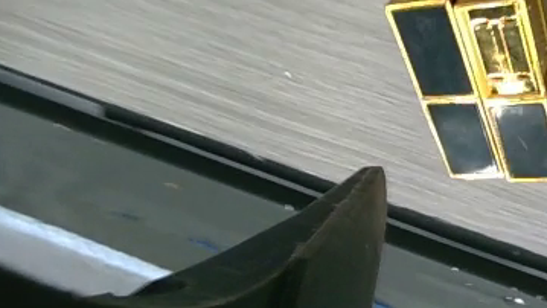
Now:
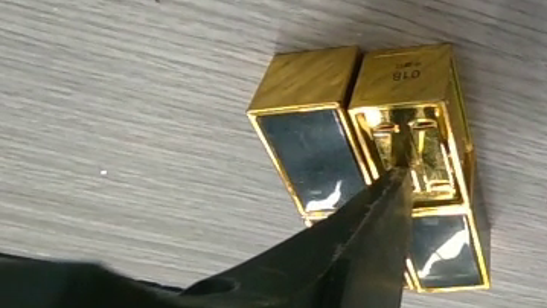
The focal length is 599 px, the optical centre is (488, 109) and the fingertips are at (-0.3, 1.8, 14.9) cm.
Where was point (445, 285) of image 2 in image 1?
[529, 176]
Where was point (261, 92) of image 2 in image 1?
out of view
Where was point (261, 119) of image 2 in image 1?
[393, 13]
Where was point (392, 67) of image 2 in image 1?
out of view
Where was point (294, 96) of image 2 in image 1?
out of view
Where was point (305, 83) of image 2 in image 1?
out of view
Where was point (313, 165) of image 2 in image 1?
[429, 53]
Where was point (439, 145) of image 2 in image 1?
[520, 39]
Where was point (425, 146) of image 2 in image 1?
[511, 40]
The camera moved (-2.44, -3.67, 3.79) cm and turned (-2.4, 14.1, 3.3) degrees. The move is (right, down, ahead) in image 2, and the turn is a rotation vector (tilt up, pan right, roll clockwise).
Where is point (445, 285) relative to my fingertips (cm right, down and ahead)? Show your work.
Match in image 1: (529, 176)
Lens distortion: small
Without the rotation = (529, 176) rotated by (2.4, -14.1, -3.3) degrees = (384, 153)
Shift in y = 153 - 285 = -132 px
Pixels from centre = 153 - 109 = 44 px
Depth = (focal length × move down - pixels from centre × move ahead) / shift = (599 × (-3.67) - 44 × 3.79) / (-132) = (-2198.33 - 166.76) / (-132) = -2365.09 / (-132) = 17.9 cm
Right of the camera = (x - centre x) × depth / focal length = (445 - 488) × 17.9 / 599 = -1.3 cm
Down from the camera = (y - centre y) × depth / focal length = (285 - 109) × 17.9 / 599 = 5.3 cm
Offset = (right, down, depth) - fingertips = (-1.3, 5.3, 17.9) - (-0.3, 1.8, 14.9) = (-1.0, 3.5, 3.0) cm
Is that point where the fingertips would close? no
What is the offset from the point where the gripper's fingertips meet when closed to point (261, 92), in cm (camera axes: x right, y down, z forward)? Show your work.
Match in image 1: out of view, so can't triangulate
Depth by eye ≈ 13.9 cm
Right of the camera = (x - centre x) × depth / focal length = (261 - 488) × 13.9 / 599 = -5.3 cm
Down from the camera = (y - centre y) × depth / focal length = (92 - 109) × 13.9 / 599 = -0.4 cm
Offset = (right, down, depth) - fingertips = (-5.3, -0.4, 13.9) - (-0.3, 1.8, 14.9) = (-5.0, -2.2, -1.0) cm
Is that point where the fingertips would close? no
